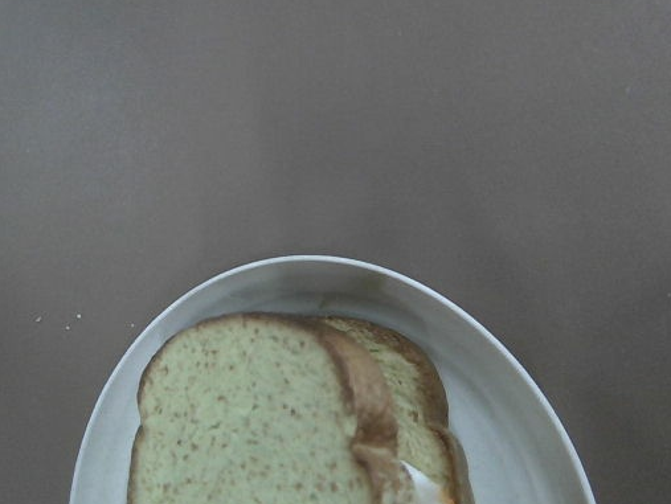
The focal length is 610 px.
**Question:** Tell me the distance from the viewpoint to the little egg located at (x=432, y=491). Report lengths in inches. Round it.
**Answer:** It's roughly 8 in from the lens.

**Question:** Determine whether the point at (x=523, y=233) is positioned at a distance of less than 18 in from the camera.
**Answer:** Yep.

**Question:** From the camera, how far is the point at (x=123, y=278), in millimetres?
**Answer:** Roughly 299 mm.

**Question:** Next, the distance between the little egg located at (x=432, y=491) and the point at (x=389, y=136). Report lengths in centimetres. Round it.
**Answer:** It's about 14 cm.

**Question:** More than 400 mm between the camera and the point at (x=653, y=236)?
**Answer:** Nope.

